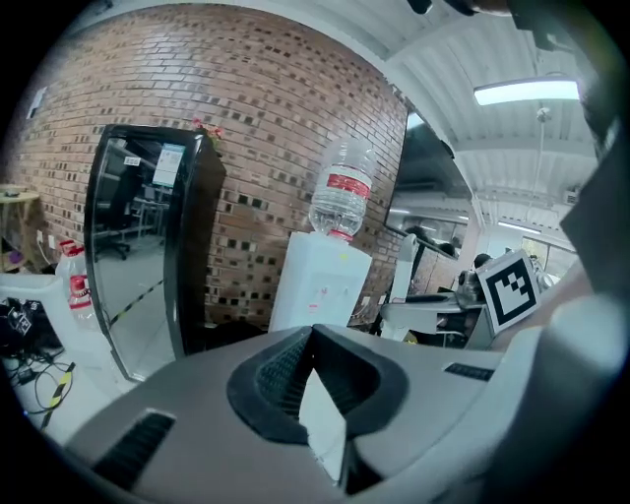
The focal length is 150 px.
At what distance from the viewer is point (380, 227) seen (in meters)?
1.201

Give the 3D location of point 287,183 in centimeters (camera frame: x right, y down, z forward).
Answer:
(-16.4, -37.1, 80.6)

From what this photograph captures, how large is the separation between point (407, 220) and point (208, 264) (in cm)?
112.8

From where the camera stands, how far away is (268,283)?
0.906 metres

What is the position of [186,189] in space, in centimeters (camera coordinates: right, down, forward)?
(-34.0, -15.3, 30.0)

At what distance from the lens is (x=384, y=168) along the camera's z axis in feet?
3.516

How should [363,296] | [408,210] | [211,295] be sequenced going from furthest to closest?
[363,296]
[211,295]
[408,210]

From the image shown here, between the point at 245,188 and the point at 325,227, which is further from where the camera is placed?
the point at 245,188

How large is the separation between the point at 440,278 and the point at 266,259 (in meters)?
2.946

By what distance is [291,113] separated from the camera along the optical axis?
2.283 ft

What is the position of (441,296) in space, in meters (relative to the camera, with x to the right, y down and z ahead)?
(0.192, 0.075, 0.182)

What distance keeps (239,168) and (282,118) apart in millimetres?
390

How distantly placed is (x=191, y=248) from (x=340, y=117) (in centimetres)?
114.4

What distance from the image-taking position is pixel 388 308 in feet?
0.573

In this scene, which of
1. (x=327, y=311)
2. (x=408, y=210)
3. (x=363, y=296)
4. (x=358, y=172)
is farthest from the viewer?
(x=363, y=296)

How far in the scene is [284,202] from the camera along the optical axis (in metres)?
0.826

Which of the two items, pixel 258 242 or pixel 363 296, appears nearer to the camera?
pixel 258 242

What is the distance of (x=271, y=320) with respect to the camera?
829mm

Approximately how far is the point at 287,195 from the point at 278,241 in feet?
0.914

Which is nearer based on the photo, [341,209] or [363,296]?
[341,209]

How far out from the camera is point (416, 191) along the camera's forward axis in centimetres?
70.6

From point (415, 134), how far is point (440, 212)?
0.559 metres

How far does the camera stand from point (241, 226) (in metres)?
0.761
